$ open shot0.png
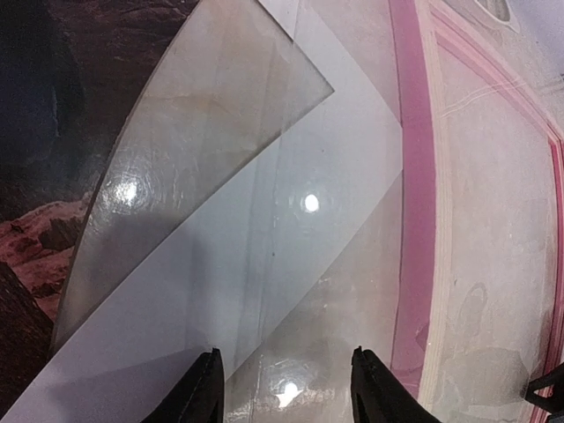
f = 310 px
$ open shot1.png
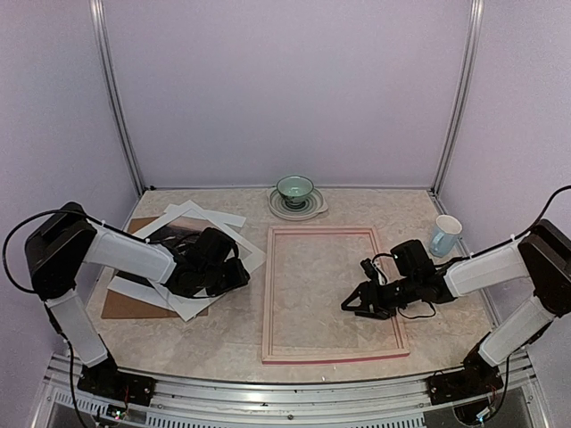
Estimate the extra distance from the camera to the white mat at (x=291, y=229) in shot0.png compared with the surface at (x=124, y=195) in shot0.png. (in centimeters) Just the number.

2.6

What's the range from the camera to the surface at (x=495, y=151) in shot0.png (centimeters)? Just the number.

19.7

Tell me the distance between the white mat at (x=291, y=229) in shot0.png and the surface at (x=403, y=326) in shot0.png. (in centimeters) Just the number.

7.3

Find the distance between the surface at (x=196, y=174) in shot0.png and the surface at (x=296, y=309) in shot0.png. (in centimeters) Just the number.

6.0

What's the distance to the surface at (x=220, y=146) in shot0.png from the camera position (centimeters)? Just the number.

10.4

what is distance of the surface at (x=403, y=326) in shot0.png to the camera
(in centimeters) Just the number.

13.1

